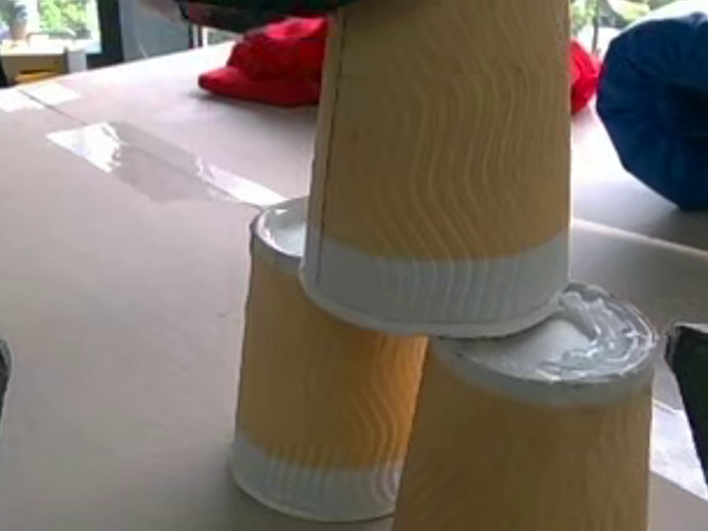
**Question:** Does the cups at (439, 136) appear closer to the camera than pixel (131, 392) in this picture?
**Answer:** yes

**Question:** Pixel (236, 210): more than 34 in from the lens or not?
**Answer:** no

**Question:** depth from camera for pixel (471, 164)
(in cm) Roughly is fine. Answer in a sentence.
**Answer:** In this image, the depth of pixel (471, 164) is roughly 21 cm.

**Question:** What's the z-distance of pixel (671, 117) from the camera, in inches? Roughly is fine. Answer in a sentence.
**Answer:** The distance from the camera to pixel (671, 117) is 19 in.

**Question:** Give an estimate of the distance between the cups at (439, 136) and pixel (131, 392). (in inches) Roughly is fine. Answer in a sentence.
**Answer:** Measured point to point, the cups at (439, 136) and pixel (131, 392) are 7 in apart.

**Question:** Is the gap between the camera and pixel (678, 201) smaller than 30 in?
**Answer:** yes

